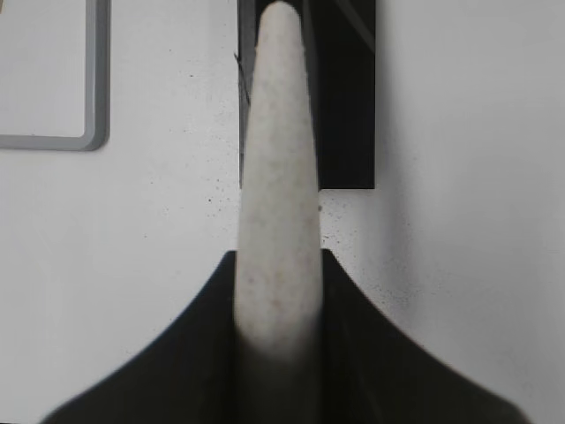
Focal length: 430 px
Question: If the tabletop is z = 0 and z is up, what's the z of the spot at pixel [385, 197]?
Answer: Its height is 0.0in.

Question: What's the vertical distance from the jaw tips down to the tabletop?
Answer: The drop is 5.4in.

